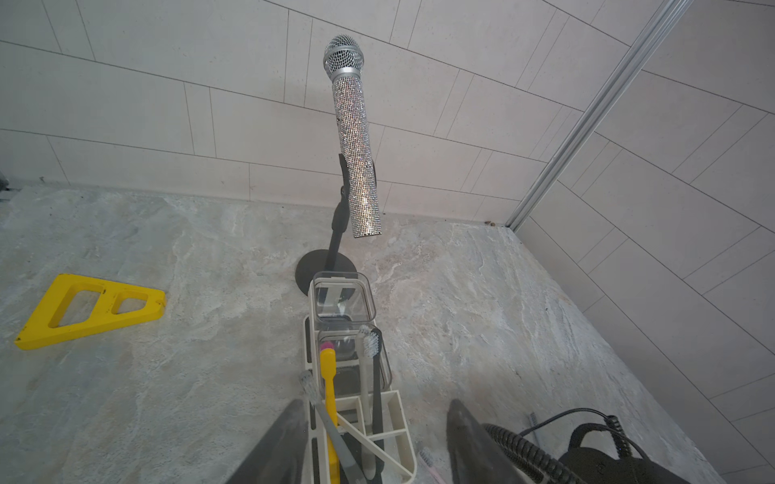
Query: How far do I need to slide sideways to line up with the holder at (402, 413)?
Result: 2.5 centimeters to the right
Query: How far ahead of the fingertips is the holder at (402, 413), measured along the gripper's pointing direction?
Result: 10.4 centimeters
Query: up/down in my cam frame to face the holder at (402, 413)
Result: down
